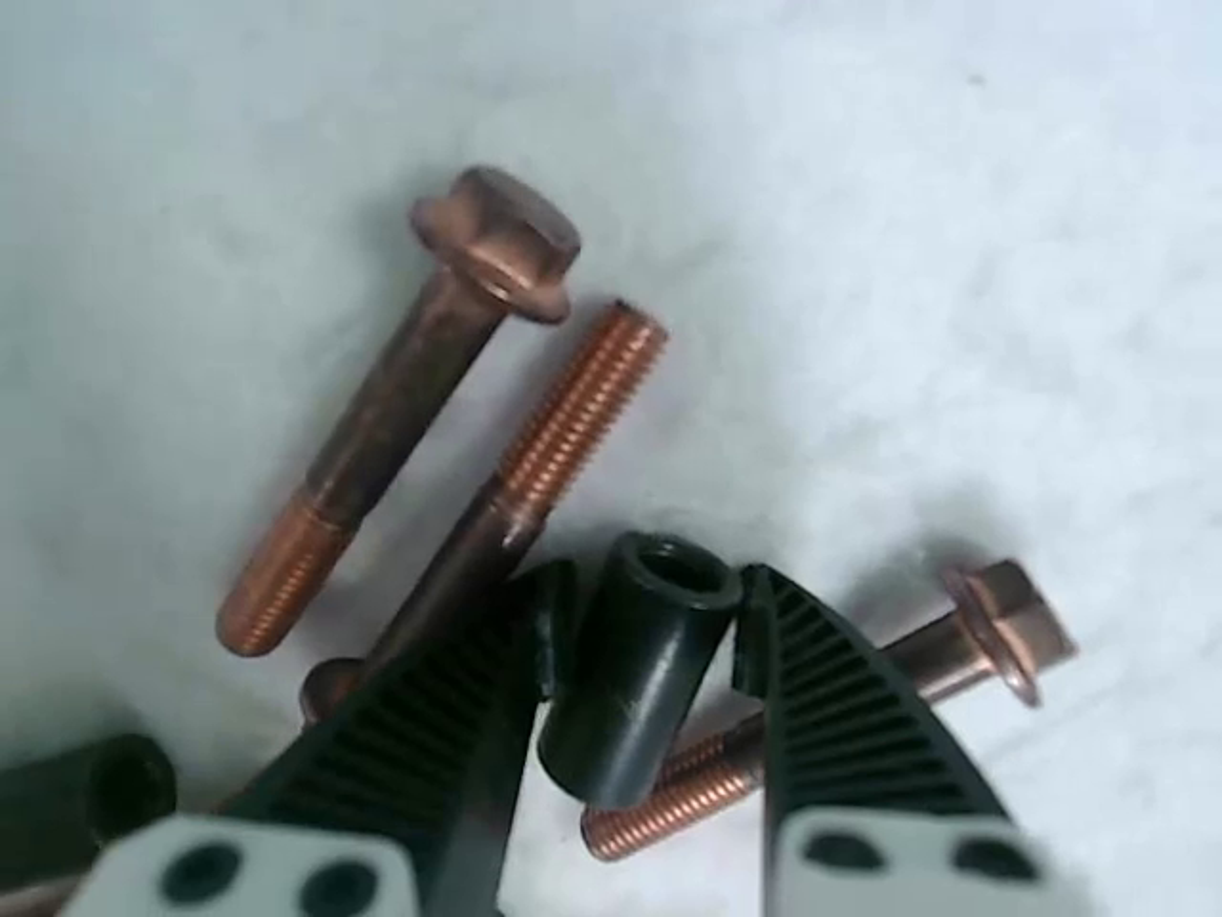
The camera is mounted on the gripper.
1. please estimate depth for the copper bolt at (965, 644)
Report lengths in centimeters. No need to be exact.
~12 cm
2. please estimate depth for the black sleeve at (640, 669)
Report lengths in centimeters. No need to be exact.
~12 cm
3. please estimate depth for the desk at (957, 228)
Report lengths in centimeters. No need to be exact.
~12 cm
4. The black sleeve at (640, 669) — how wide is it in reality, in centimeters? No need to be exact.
~2 cm
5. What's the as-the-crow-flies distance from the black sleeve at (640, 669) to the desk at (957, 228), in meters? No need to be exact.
~0.07 m
